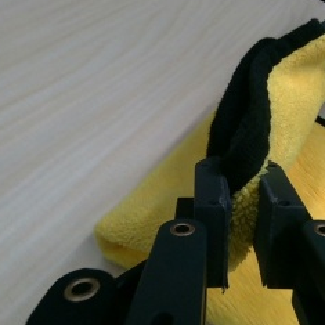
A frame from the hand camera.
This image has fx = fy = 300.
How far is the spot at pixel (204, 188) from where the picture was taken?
Roughly 8.4 centimeters from the viewpoint.
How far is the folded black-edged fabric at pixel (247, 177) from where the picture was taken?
Roughly 8.9 centimeters from the viewpoint.
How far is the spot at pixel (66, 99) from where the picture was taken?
Roughly 23.8 centimeters from the viewpoint.
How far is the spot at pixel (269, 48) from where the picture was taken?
Roughly 14.9 centimeters from the viewpoint.
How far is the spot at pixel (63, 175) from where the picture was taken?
Roughly 19.9 centimeters from the viewpoint.
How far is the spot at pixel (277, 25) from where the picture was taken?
Roughly 34.7 centimeters from the viewpoint.
